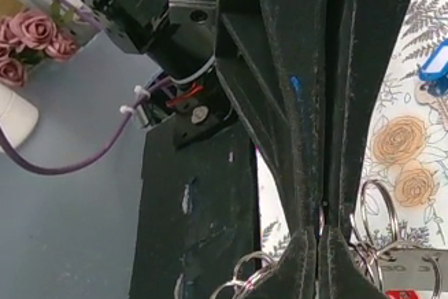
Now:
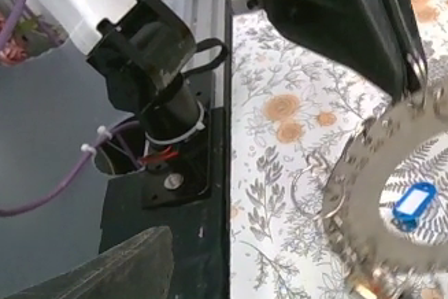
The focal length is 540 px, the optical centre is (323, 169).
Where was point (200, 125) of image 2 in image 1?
[214, 56]
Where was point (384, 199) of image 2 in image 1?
[411, 68]
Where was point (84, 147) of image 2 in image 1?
[122, 108]
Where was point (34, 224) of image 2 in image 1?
[89, 191]
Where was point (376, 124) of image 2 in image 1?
moved
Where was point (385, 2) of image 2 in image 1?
moved
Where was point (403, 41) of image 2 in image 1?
moved
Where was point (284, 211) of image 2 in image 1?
hidden
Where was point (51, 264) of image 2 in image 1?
[103, 222]
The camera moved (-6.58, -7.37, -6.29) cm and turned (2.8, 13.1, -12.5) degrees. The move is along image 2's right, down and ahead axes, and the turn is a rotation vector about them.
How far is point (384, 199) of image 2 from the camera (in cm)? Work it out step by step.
Match in image 1: (411, 68)
Lens distortion: small
Without the rotation = (411, 68) rotated by (-2.8, -13.1, 12.5) degrees = (304, 104)
Shift in y = 104 - 199 = -95 px
Pixels from centre = 104 - 169 = -65 px
Depth = (focal length × move down - pixels from centre × move ahead) / shift = (540 × (-7.37) - (-65) × (-6.29)) / (-95) = (-3979.8 - 408.85) / (-95) = -4388.65 / (-95) = 46.2 cm
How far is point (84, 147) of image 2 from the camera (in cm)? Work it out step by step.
Match in image 1: (122, 108)
Lens distortion: small
Without the rotation = (122, 108) rotated by (-2.8, -13.1, 12.5) degrees = (-13, 68)
Shift in x = -13 - 84 = -97 px
Pixels from centre = -13 - 323 = -336 px
Depth = (focal length × move right - pixels from centre × move ahead) / shift = (540 × (-6.58) - (-336) × (-6.29)) / (-97) = (-3553.2 - 2113.44) / (-97) = -5666.64 / (-97) = 58.4 cm
